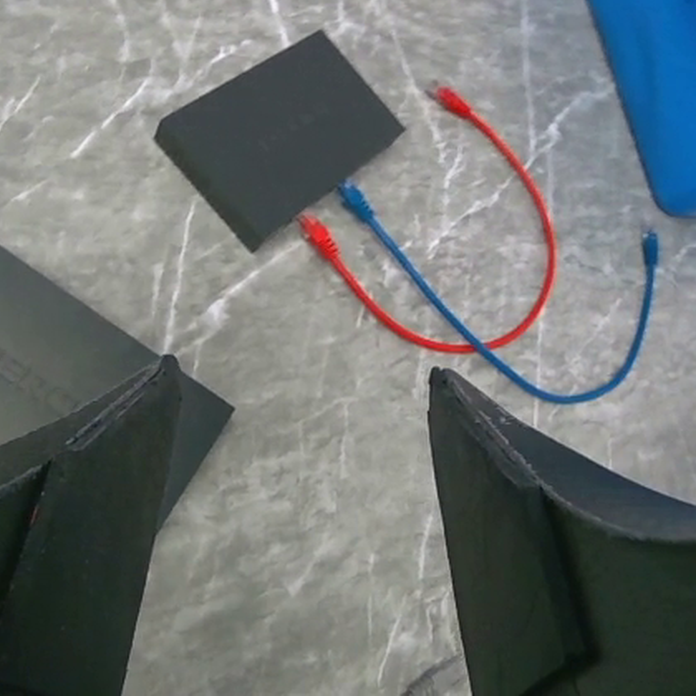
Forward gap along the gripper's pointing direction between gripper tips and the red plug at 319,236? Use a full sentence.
Along the tool axis, the red plug at 319,236 sits beyond the tool tip by 23.5 cm.

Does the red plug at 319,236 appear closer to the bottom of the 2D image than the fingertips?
No.

